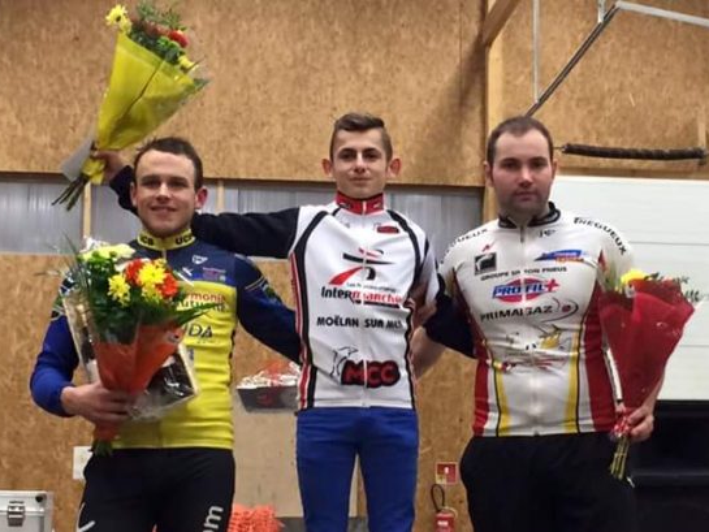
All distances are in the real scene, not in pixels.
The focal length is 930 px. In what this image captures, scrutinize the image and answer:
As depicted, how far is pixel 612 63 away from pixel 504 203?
3363 millimetres

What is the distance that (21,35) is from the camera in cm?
505

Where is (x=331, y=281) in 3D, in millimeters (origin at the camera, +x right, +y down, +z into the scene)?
(-59, 39, 2340)

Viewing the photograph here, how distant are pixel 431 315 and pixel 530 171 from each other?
46 cm

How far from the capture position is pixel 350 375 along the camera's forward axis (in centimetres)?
226

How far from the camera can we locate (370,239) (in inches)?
94.5

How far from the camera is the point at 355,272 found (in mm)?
2354

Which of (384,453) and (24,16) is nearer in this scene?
(384,453)

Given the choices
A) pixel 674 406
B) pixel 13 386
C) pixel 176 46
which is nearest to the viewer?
pixel 176 46

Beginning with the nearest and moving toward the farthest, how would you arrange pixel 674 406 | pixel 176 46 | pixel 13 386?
pixel 176 46, pixel 674 406, pixel 13 386

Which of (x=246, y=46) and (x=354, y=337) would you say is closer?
(x=354, y=337)

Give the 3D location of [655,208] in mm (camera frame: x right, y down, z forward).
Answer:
(1513, -288, 4649)

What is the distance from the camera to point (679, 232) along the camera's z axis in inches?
183

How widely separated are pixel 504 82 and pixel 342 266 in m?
3.16

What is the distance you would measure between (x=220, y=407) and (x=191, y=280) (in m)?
0.30

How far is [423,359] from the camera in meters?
2.56

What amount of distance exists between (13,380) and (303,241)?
305 centimetres

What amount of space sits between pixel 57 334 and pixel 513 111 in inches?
143

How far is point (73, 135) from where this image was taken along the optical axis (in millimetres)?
5031

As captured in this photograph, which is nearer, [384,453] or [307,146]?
[384,453]

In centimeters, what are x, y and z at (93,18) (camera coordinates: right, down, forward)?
(-143, -135, 507)

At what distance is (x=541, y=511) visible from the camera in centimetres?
208

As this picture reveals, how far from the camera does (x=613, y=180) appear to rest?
15.3 feet
